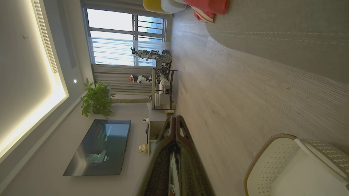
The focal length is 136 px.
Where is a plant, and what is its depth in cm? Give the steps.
Pixel: (96, 101)
Endpoints: (81, 97), (112, 99)
Size in the image = sqrt((112 - 81)**2 + (99 - 97)**2) = 31 px
Physical size ~ 76.4 cm
Distance = focal length * physical size / size in the image = 136 * 76.4 / 31 = 335.2 cm
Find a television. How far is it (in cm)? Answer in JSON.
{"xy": [101, 147], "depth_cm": 235.8}
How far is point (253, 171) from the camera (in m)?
0.435
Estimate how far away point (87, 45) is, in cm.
341.6
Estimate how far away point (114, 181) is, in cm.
188.4
